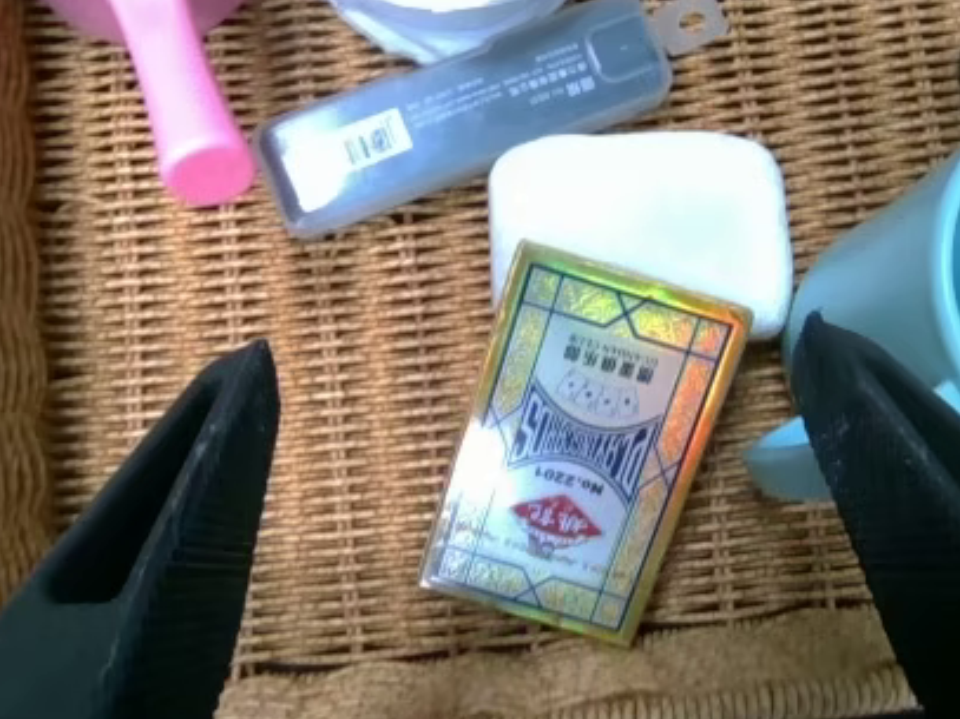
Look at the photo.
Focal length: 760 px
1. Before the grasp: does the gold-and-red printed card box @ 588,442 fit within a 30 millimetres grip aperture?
No.
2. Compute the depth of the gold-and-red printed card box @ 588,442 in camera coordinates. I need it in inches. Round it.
8 inches.
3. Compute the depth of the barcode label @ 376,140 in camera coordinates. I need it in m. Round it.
0.23 metres.
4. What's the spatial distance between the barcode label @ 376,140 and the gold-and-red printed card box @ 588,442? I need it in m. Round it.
0.11 metres.
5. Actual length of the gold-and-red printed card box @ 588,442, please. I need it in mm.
100 millimetres.
